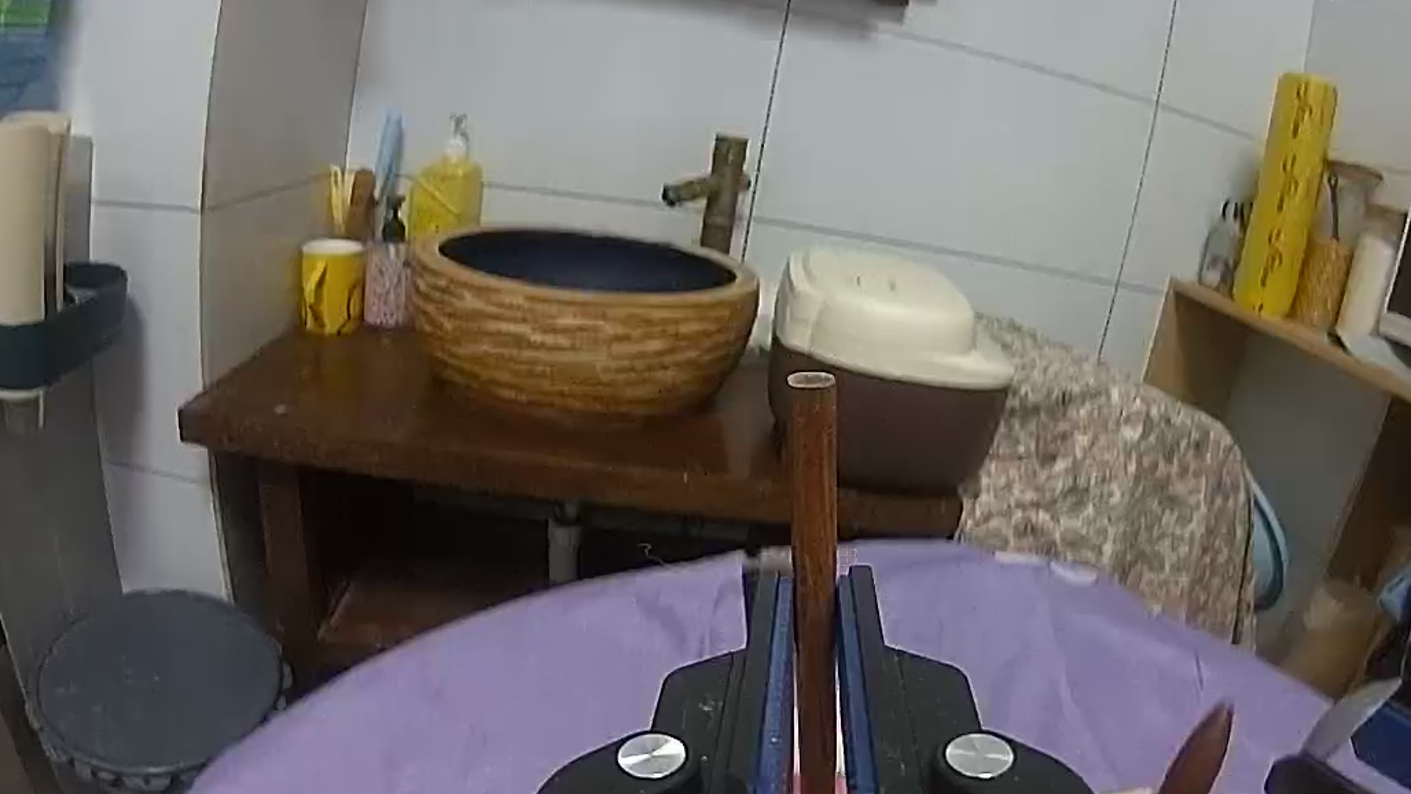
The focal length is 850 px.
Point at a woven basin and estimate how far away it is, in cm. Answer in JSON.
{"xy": [526, 316], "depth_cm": 72.9}
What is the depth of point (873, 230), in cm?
120.8
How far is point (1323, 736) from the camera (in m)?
0.16
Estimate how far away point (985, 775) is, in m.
0.08
